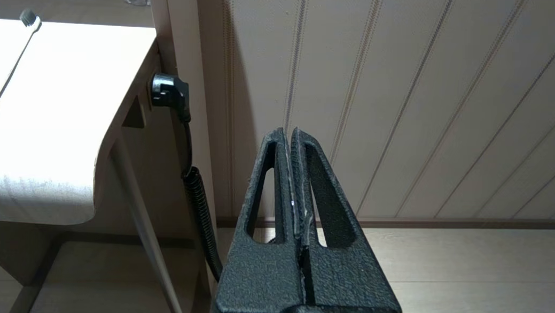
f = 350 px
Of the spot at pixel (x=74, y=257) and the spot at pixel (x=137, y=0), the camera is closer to the spot at pixel (x=137, y=0).
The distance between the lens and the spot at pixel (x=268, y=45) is 59.3 centimetres.
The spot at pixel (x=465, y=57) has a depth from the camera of 62.8 centimetres.
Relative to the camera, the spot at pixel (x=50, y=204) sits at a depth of 26.0 centimetres.
